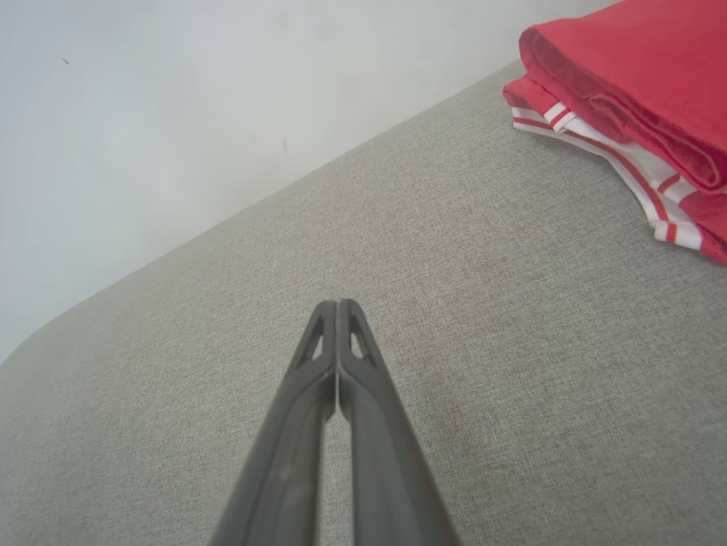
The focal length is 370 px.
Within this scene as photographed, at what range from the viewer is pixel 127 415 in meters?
0.27

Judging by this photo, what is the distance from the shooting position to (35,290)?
2.343 feet

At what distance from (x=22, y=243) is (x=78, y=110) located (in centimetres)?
30.2

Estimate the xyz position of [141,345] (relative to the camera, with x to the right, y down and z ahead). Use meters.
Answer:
(-0.203, 0.066, 0.325)

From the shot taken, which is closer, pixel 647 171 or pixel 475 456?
pixel 475 456

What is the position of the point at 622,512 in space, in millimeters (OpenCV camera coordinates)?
(90, 83, 123)

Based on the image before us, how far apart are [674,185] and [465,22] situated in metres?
0.45

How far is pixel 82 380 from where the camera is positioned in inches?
13.08

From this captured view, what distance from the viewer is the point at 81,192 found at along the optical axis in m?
0.61

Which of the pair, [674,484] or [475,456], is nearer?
[674,484]

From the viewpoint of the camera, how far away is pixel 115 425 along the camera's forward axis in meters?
0.27

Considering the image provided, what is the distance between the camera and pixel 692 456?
0.12m

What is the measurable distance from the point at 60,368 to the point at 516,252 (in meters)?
0.46

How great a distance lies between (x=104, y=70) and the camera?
510 mm

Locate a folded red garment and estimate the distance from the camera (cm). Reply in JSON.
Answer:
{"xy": [684, 114], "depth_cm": 15.8}

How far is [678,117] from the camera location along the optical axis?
15.7 cm

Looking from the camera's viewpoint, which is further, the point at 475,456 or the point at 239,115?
the point at 239,115

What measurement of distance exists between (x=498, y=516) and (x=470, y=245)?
0.14m
